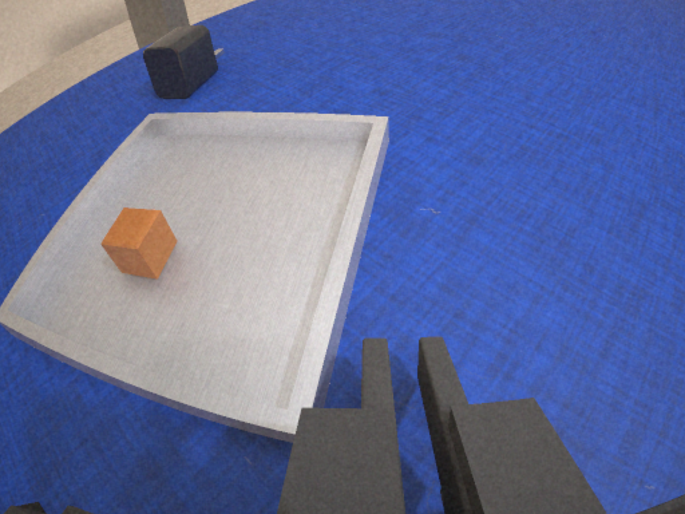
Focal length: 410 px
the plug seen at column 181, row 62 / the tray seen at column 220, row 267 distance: 171 millimeters.
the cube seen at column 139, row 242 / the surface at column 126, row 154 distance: 96 millimeters.
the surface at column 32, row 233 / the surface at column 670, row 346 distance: 322 millimeters.
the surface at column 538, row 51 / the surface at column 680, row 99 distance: 129 millimeters.
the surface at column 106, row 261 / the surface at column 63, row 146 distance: 156 millimeters.
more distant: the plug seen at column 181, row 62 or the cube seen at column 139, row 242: The plug.
